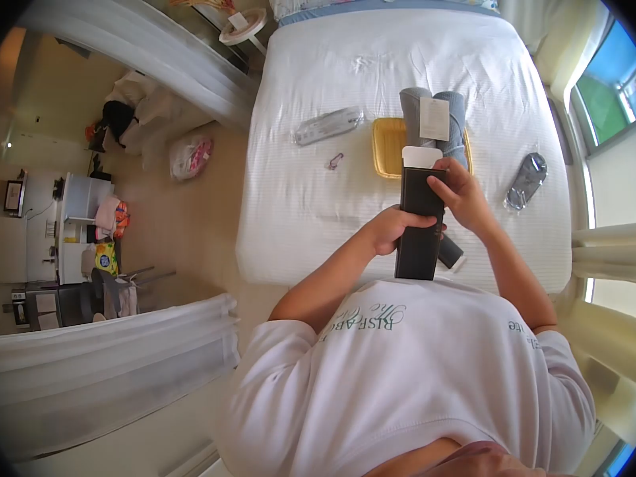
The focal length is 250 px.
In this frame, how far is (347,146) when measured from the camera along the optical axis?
885mm

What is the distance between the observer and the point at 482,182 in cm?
70.2

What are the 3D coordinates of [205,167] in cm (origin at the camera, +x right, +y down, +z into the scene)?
(-93.4, -59.9, 182.6)

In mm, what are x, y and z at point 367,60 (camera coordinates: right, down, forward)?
(220, -797, 867)

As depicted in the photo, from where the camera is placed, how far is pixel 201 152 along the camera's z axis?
5.908ft

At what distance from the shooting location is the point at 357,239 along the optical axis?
388mm

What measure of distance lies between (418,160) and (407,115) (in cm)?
46.0

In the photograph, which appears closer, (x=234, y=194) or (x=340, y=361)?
(x=340, y=361)

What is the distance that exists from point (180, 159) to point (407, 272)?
197.2 cm

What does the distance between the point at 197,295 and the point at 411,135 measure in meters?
1.99

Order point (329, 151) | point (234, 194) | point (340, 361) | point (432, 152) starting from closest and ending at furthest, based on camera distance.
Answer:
point (340, 361), point (432, 152), point (329, 151), point (234, 194)

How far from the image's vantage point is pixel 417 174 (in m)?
0.35

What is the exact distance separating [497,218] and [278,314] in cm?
76.5

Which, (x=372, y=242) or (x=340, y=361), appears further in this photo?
(x=372, y=242)

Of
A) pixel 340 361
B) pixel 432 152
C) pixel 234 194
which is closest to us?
pixel 340 361

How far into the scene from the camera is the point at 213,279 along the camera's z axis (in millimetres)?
1849

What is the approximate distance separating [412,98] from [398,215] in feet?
1.76

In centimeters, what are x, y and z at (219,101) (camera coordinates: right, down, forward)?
(-58.3, -82.1, 120.5)

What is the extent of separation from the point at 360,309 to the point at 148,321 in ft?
3.51

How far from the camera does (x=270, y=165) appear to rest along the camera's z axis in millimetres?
975

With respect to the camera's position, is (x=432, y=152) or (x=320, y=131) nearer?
(x=432, y=152)

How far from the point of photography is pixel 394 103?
2.676 feet

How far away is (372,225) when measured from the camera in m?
0.38
